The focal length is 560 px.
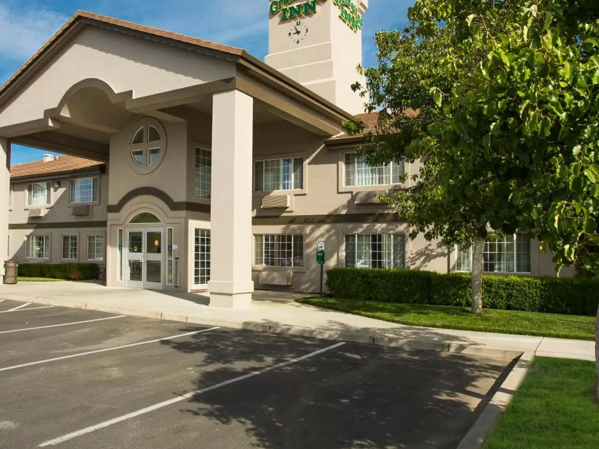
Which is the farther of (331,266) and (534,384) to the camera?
(331,266)

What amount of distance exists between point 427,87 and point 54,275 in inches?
944

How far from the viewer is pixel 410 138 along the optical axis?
15.0 m

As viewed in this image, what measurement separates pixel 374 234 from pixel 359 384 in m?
12.4

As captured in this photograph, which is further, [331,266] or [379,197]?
[331,266]

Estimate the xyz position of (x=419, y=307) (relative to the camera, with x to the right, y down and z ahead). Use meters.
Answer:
(3.64, 2.49, 16.90)

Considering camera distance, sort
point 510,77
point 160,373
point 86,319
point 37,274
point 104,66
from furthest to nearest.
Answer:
point 37,274 → point 104,66 → point 86,319 → point 160,373 → point 510,77

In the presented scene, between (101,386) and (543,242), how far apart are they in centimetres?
646

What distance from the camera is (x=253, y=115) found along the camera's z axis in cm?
2215

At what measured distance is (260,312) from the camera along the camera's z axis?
15581mm

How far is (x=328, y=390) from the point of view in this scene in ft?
26.9

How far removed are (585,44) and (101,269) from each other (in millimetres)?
26953

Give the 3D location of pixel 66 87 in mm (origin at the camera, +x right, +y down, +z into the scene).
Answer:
(-8586, -5105, 20883)

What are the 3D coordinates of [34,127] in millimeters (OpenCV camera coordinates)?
(-10345, -3834, 22250)

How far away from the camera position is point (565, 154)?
182 inches

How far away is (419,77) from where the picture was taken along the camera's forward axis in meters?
13.2

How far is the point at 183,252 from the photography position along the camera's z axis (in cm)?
2147

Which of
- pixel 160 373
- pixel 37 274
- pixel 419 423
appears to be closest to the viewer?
pixel 419 423

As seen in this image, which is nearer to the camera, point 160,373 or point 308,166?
point 160,373

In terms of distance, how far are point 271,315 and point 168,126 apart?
10388 mm

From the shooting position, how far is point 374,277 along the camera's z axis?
18719 millimetres

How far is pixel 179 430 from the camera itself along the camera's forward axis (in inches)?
256

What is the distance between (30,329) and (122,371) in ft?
17.5
